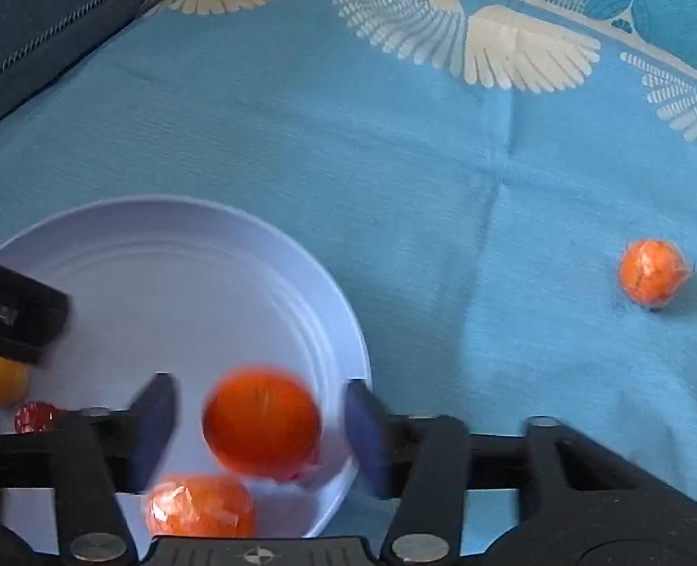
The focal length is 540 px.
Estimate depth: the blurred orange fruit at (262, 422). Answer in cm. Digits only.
17.5
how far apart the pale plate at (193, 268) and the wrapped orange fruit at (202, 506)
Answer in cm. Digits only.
11.9
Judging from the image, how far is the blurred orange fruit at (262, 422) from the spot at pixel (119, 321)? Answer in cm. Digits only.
9.8
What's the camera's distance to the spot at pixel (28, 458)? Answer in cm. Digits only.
7.6
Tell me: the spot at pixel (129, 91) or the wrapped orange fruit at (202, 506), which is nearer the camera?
wrapped orange fruit at (202, 506)
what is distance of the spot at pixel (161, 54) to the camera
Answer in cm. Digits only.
37.1
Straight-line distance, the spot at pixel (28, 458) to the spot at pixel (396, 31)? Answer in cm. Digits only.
43.1
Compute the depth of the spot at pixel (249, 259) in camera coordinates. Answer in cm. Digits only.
25.1
